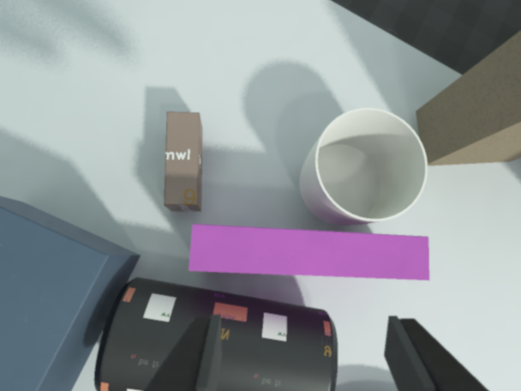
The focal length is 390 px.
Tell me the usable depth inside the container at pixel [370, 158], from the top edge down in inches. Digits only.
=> 2.5
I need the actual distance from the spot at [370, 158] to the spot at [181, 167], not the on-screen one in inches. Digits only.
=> 5.4
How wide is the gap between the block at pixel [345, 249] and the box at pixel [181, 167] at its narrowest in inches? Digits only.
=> 0.6
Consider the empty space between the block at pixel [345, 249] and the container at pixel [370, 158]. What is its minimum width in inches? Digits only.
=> 0.3
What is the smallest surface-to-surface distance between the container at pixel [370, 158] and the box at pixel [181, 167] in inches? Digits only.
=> 2.6
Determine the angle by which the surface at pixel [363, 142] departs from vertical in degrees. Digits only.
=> 4
